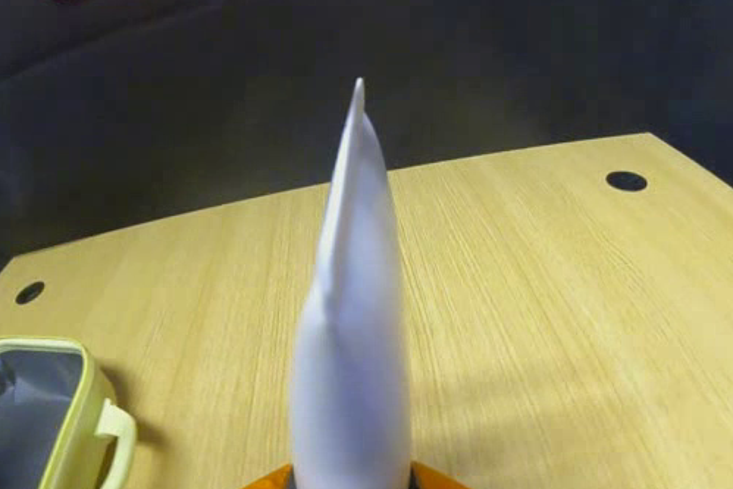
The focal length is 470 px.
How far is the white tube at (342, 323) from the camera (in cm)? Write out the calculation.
Actual size ≈ 2.2 cm
Endpoints: (298, 326), (401, 321)
Size in the image = √((401 − 298)² + (326 − 321)²) = 103 px
Distance = focal length × actual size ÷ size in the image = 470 × 2.2 ÷ 103 = 10.0 cm
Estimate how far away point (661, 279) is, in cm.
37.7
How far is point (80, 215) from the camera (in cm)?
61.6
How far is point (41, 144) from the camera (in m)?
0.514
